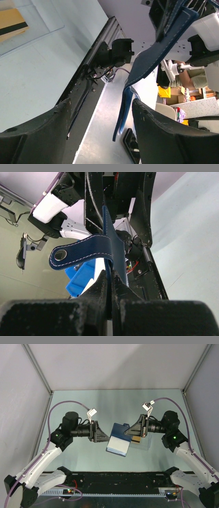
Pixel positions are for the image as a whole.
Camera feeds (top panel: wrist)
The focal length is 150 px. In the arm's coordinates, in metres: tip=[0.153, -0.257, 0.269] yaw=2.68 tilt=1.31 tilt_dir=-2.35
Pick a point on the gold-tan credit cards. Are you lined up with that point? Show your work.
Gold-tan credit cards: at (2, 24)
Going straight down, the gripper lands at: (6, 114)
Offset right in the picture: about -0.044 m
Offset up in the picture: about 0.195 m
Picture right, in the arm's axes = (cos(yaw), sin(yaw)) = (cos(2.68), sin(2.68)) = (-0.895, 0.445)
Picture up, in the arm's axes = (-sin(yaw), cos(yaw)) = (-0.445, -0.895)
Move = offset right * picture right + offset up * picture up = -0.044 * (-0.895, 0.445) + 0.195 * (-0.445, -0.895) = (-0.047, -0.194) m
Target = tip + move = (0.153, -0.257) + (-0.047, -0.194) = (0.106, -0.451) m
Distance to move = sqrt((-0.047)^2 + (-0.194)^2) = 0.200 m
Lined up (within 0.02 m)? 0.200 >= 0.02, so no
